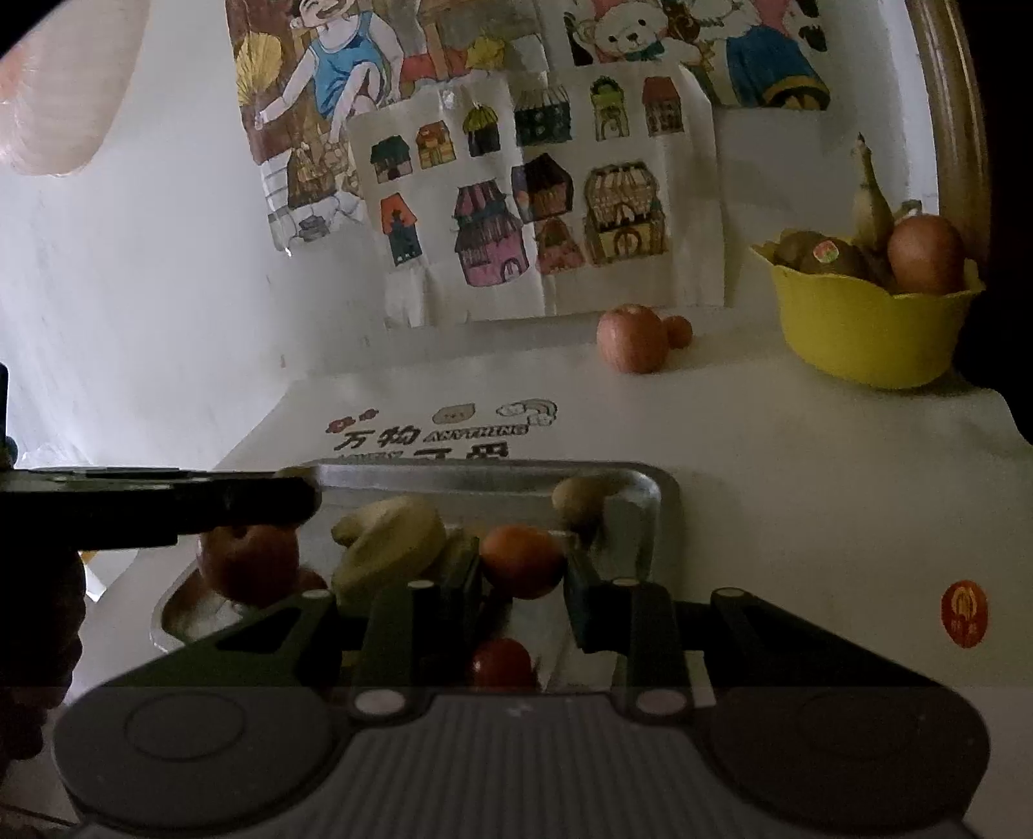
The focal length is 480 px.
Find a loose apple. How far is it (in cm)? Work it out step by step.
Position in the image: (631, 339)
Endpoints: (598, 348), (666, 332)
Span in the image = sqrt((666 - 598)^2 + (348 - 332)^2) = 70 px
Actual span: about 6.3 cm
Depth = focal length * actual span / span in the image = 480 * 6.3 / 70 = 43.2 cm
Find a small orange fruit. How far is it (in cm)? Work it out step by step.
Position in the image: (522, 561)
Endpoints: (482, 562), (564, 562)
Span in the image = 564 - 482 = 82 px
Actual span: about 2.3 cm
Depth = focal length * actual span / span in the image = 480 * 2.3 / 82 = 13.5 cm
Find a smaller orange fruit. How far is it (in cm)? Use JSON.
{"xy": [678, 331], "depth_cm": 43.7}
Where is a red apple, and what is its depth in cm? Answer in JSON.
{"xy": [248, 561], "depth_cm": 23.1}
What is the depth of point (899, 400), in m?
0.29
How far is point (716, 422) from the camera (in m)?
0.33
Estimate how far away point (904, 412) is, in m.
0.27
